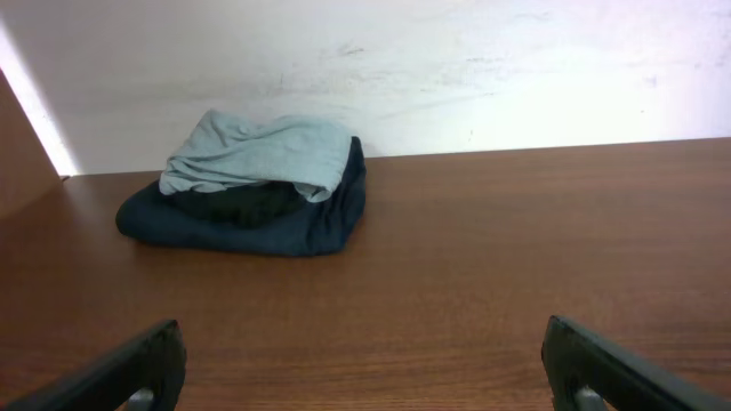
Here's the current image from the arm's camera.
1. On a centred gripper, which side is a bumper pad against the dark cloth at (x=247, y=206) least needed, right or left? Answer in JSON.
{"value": "right"}
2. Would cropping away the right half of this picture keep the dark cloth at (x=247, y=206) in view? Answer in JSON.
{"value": "yes"}
